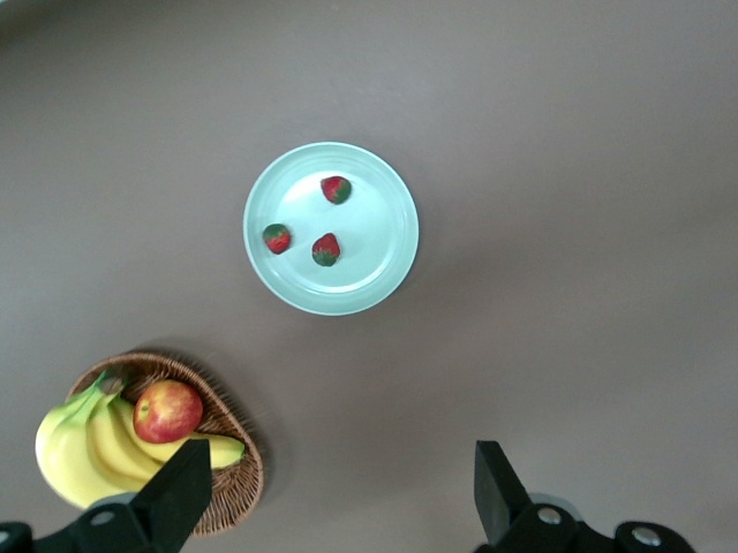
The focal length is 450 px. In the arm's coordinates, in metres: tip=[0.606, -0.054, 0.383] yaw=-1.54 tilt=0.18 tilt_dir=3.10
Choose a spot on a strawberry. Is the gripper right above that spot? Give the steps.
Strawberry: at (326, 250)
Where the gripper would land: (367, 248)
Error right in the picture ≈ -0.045 m
Error up in the picture ≈ 0.003 m
Picture right, in the arm's axes = (cos(yaw), sin(yaw)) = (cos(-1.54), sin(-1.54)) = (0.031, -1.000)
Picture up, in the arm's axes = (-sin(yaw), cos(yaw)) = (1.000, 0.031)
Move = error right · picture right + error up · picture up = -0.045 · (0.031, -1.000) + 0.003 · (1.000, 0.031) = (0.002, 0.045) m
Target = tip + move = (0.606, -0.054) + (0.002, 0.045) = (0.608, -0.009) m
Length of the move = √(0.002² + 0.045²) = 0.045 m
Lined up (within 0.02 m)? 0.045 ≥ 0.02, so no
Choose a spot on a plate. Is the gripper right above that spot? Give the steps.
Plate: at (375, 229)
Where the gripper would land: (367, 248)
Error right in the picture ≈ 0.010 m
Error up in the picture ≈ 0.022 m
Picture right, in the arm's axes = (cos(yaw), sin(yaw)) = (cos(-1.54), sin(-1.54)) = (0.031, -1.000)
Picture up, in the arm's axes = (-sin(yaw), cos(yaw)) = (1.000, 0.031)
Move = error right · picture right + error up · picture up = 0.010 · (0.031, -1.000) + 0.022 · (1.000, 0.031) = (0.022, -0.009) m
Target = tip + move = (0.606, -0.054) + (0.022, -0.009) = (0.628, -0.063) m
Length of the move = √(0.022² + (-0.009)²) = 0.024 m
Lined up (within 0.02 m)? 0.024 ≥ 0.02, so no
